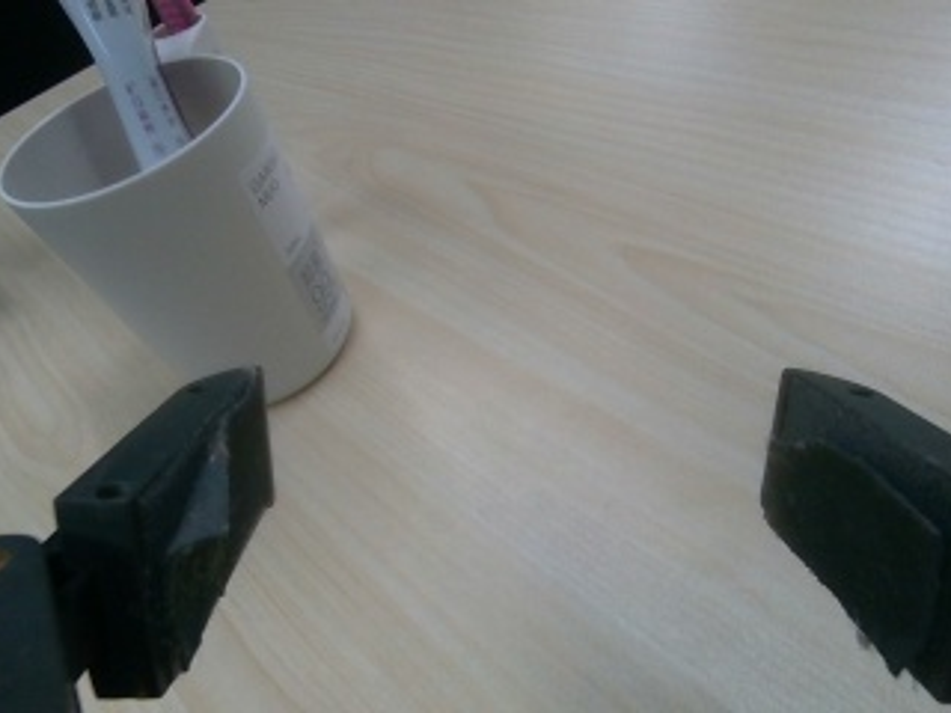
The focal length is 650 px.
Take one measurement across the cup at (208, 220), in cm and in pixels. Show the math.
Actual size ≈ 11.7 cm
Edges: (84, 96), (340, 352)
Size in pixels = √((340 − 84)² + (352 − 96)²) = 362 px
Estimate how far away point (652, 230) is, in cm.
24.9
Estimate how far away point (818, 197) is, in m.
0.240
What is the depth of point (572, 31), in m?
0.373
